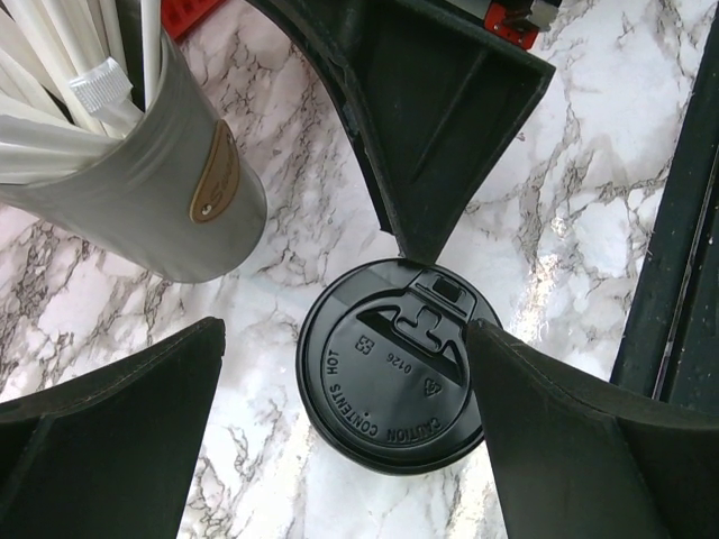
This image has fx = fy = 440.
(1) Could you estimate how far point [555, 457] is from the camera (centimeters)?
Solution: 8.3 centimeters
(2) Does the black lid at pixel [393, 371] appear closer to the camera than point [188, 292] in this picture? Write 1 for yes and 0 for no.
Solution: 1
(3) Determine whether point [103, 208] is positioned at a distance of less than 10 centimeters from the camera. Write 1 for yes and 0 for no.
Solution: 0
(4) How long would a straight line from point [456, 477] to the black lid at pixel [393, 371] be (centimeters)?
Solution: 14.3 centimeters
